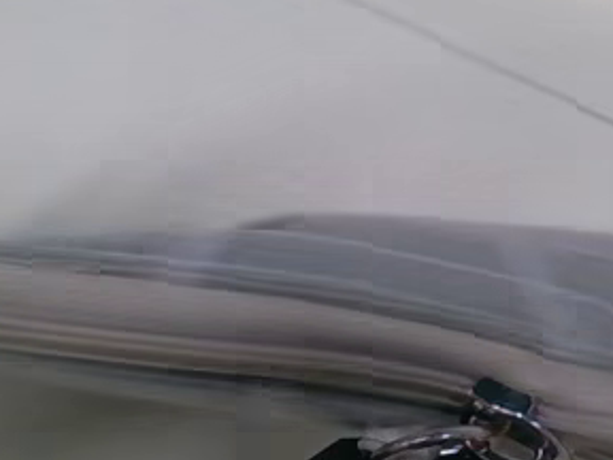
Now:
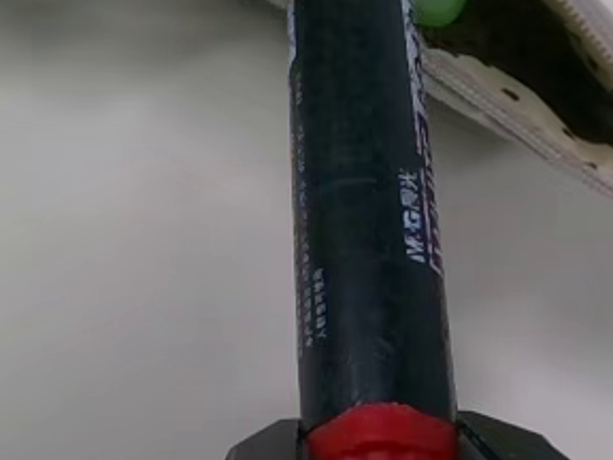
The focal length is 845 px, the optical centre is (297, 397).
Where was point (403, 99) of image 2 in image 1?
moved
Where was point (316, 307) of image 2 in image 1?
moved
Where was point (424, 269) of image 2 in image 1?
moved
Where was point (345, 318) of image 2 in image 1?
moved
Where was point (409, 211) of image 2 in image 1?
moved
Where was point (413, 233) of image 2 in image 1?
moved
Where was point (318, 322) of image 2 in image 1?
moved
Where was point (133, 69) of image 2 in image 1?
out of view
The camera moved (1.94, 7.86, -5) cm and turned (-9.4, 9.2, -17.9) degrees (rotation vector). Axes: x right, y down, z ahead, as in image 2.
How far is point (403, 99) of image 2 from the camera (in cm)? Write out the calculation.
Match in image 1: it moved, so can't triangulate
Estimated depth ≈ 10.7 cm
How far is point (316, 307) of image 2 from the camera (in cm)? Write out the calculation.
Match in image 1: it moved, so can't triangulate
Estimated depth ≈ 9.6 cm
